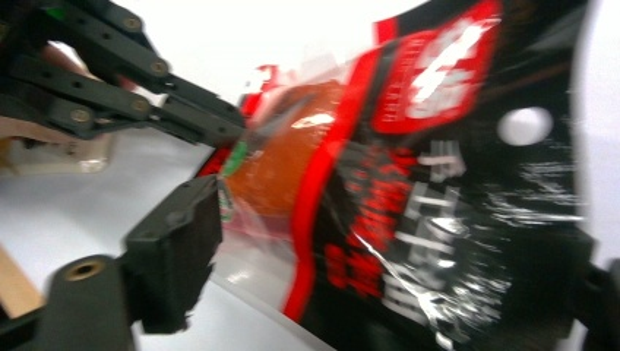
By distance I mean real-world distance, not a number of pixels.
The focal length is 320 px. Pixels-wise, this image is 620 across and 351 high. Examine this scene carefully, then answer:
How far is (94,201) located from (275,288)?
0.447 feet

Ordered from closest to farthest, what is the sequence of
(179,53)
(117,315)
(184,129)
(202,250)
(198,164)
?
(117,315) → (202,250) → (184,129) → (198,164) → (179,53)

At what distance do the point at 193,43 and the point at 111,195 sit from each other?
118mm

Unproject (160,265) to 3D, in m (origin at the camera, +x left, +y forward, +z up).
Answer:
(0.029, 0.063, -0.018)

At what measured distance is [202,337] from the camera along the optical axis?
0.138m

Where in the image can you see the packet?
(410,182)

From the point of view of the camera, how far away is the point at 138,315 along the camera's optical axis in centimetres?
6.5

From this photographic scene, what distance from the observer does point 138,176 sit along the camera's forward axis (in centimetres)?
19.0

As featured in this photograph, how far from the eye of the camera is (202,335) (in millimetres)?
138

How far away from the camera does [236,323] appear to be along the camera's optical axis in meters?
0.136

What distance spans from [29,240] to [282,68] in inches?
7.48

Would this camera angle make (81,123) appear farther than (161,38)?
No

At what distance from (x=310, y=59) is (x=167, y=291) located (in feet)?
0.497

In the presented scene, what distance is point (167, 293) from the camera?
0.064 m

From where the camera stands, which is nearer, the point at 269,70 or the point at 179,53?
the point at 269,70

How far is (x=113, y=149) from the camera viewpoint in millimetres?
206

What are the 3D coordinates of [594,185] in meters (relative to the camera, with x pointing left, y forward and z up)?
(-0.104, 0.115, -0.004)

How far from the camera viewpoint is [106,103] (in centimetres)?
13.2
